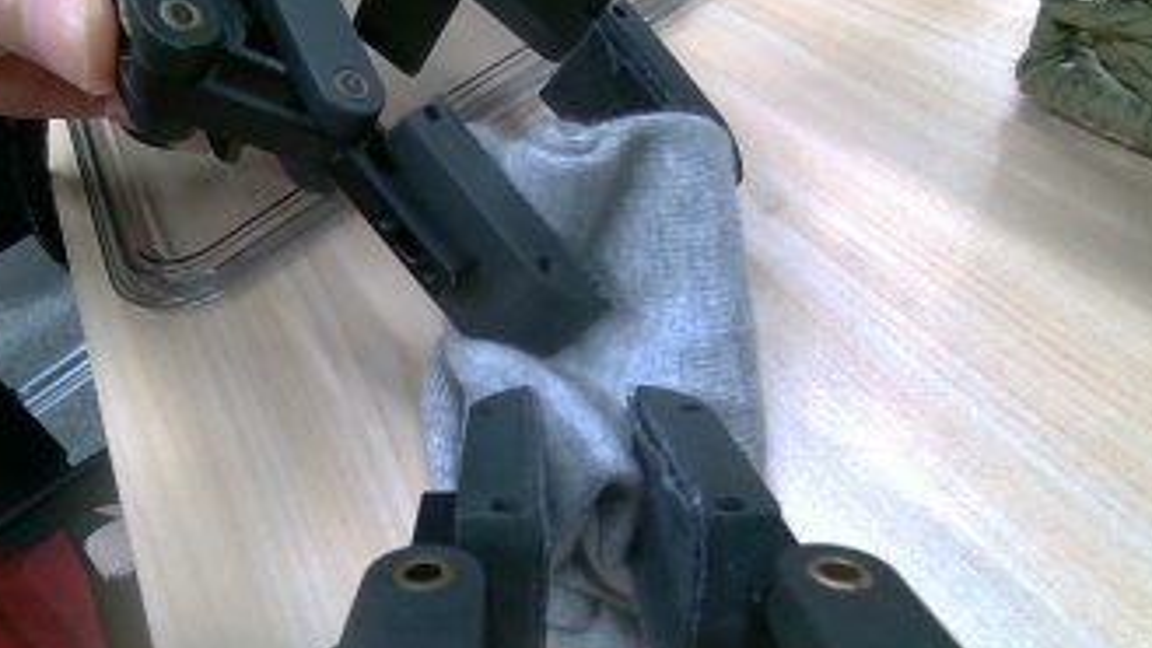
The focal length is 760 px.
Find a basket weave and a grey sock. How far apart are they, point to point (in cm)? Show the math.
Basket weave: pixel (1139, 64), depth ≈ 12.7 cm
Grey sock: pixel (625, 180), depth ≈ 9.6 cm
Gap in the image plane ≈ 9.6 cm
Depth gap = 12.7 - 9.6 = 3.1 cm
Distance = √(gap in the image plane² + depth gap²) = √(9.6² + 3.1²) = 10.1 cm
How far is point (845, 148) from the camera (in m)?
0.16
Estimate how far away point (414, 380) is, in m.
0.16
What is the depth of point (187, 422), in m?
0.17
